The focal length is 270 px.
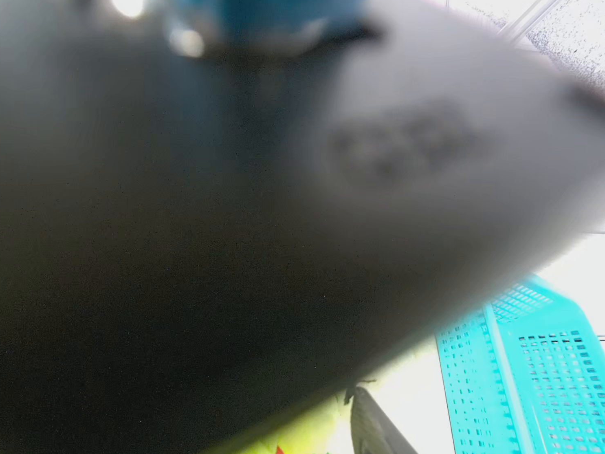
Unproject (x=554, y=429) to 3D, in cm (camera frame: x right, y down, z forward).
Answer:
(36.2, 27.4, 43.6)

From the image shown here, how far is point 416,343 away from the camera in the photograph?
65 millimetres

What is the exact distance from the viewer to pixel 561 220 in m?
0.07

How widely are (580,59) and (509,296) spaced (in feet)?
1.28

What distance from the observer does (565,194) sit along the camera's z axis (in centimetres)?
6.9

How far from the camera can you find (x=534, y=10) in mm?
544

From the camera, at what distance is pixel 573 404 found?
0.43 m

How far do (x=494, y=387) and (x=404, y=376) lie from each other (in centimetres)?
9.3

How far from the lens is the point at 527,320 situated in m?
0.50

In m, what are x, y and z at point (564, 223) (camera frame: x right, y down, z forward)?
(0.059, -0.001, 0.070)

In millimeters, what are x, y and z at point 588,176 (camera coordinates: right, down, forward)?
(64, -11, 71)

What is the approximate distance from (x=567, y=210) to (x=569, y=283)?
569 millimetres

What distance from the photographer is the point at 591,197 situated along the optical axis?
0.07 meters

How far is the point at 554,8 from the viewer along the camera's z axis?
54.2 centimetres

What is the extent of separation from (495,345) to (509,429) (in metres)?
0.08

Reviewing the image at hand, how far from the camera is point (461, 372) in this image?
1.226 feet

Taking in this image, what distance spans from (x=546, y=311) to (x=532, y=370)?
0.09m

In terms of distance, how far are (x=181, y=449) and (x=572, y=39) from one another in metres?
0.75
